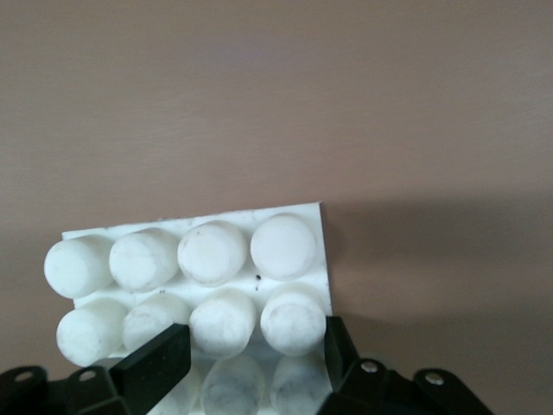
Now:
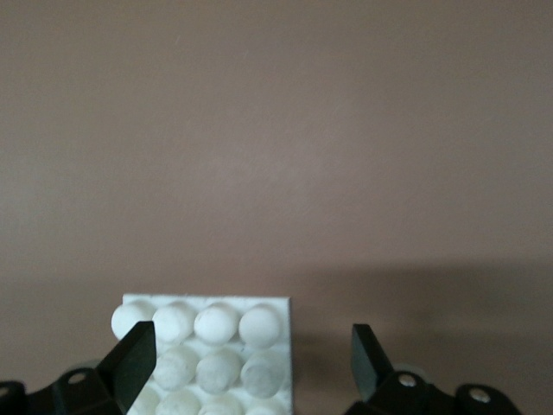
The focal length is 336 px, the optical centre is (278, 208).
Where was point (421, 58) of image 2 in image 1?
out of view
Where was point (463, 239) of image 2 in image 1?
[12, 318]
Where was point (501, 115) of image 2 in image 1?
[39, 174]
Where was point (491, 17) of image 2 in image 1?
[19, 50]
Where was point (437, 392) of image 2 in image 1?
on the gripper
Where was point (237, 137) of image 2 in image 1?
out of view
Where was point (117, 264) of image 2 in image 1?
out of view
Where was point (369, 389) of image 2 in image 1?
on the gripper
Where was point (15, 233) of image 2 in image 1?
out of view
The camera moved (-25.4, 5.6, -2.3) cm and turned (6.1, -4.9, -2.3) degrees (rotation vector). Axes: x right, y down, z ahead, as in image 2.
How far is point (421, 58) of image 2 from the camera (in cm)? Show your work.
In image 1: out of view, so can't triangulate
Depth by eye ≈ 22.3 cm
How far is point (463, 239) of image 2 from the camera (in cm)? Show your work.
In image 1: (12, 318)
Lens distortion: small
With the camera's turn undone = (12, 318) rotated by (-6.1, 4.9, 2.3) degrees = (42, 341)
Shift in x = 42 - 463 = -421 px
Pixels from centre = 42 - 278 = -236 px
Depth = (focal length * move right - pixels from centre * move ahead) / shift = (336 * (-25.4) - (-236) * (-2.3)) / (-421) = (-8534.4 - 542.8) / (-421) = -9077.2 / (-421) = 21.6 cm
